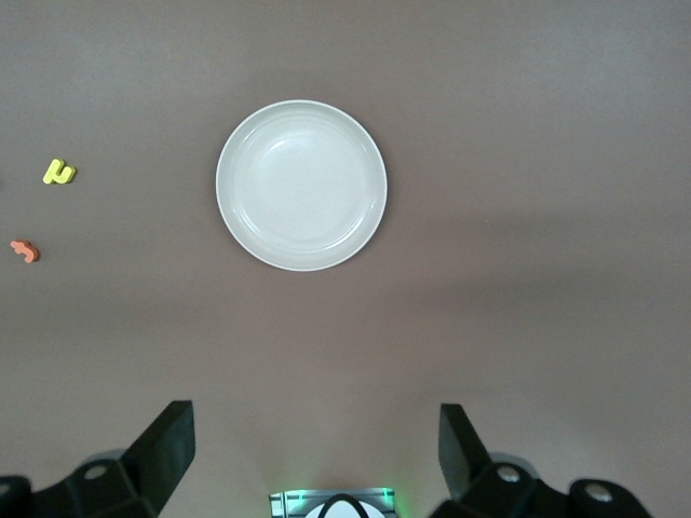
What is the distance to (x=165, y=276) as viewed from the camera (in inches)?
21.25

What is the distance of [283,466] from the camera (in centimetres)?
63.3

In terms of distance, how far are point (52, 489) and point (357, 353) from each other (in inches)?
19.09

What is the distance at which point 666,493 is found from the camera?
2.138ft

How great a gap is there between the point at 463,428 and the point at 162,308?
51.1 cm

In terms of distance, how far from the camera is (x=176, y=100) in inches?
18.76

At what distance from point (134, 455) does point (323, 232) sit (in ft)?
1.37

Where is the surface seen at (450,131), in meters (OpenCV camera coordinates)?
(0.121, -0.153, 0.493)

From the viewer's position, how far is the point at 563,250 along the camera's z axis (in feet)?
1.77

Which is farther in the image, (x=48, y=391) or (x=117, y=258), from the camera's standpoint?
(x=48, y=391)

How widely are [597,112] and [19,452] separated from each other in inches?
36.07

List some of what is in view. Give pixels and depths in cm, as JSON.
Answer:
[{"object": "beige plate", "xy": [301, 185], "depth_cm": 50.5}]

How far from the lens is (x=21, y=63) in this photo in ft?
1.51

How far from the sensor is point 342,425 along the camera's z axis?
0.61 meters

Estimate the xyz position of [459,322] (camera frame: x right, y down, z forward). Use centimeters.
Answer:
(15.1, 8.3, 56.6)

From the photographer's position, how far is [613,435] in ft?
2.04

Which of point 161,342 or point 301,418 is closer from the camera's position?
point 161,342

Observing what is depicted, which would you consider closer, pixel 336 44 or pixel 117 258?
pixel 336 44
